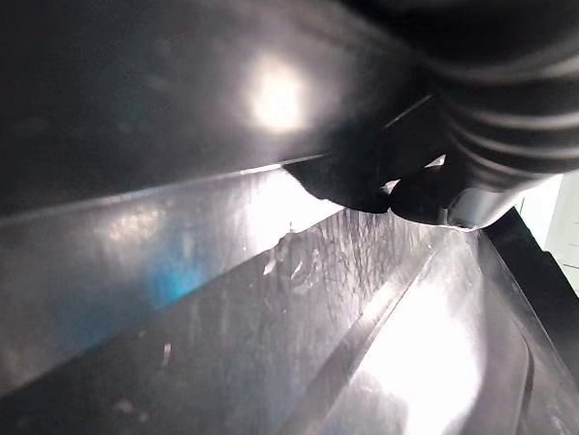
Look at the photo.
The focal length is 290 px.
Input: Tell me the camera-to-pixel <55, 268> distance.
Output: 0.055 meters
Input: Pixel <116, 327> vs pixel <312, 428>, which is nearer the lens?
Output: pixel <116, 327>
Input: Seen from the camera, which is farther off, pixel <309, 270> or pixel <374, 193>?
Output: pixel <374, 193>
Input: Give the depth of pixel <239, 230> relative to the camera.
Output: 0.078 meters
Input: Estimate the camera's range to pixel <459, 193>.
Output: 0.085 meters
